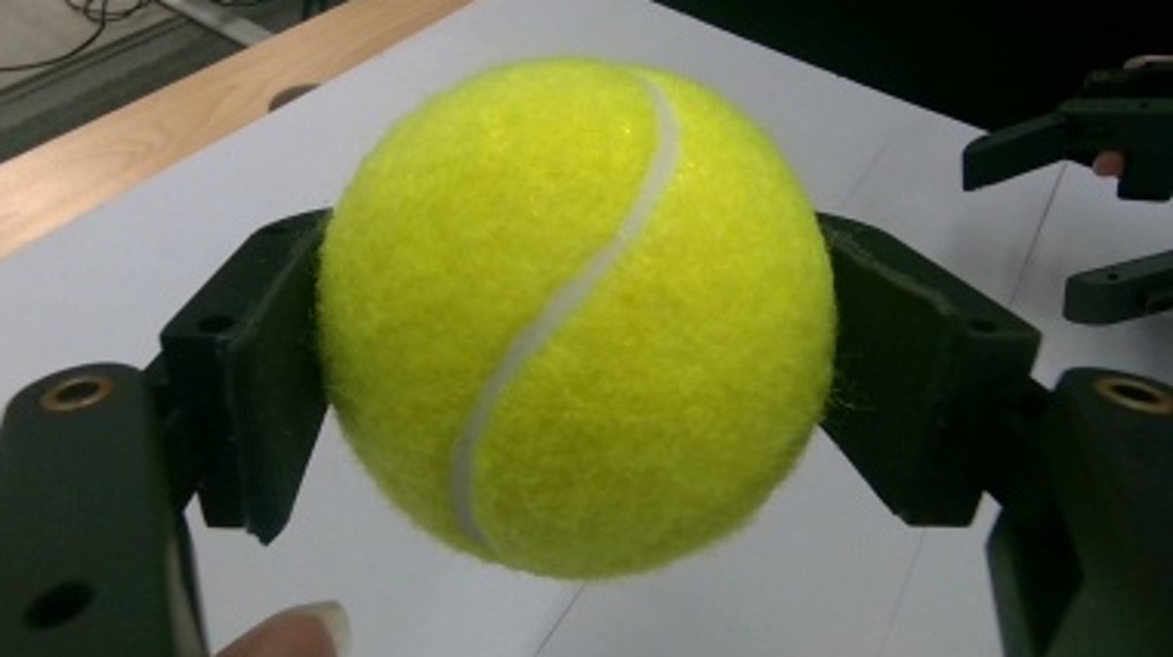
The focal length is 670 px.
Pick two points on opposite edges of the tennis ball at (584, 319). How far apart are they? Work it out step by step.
Real size ≈ 6.7 cm
Edge pixels: (319, 319), (831, 319)
Size in the image = 831 - 319 = 512 px
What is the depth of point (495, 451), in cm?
7.8
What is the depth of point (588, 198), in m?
0.075
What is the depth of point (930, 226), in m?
0.378
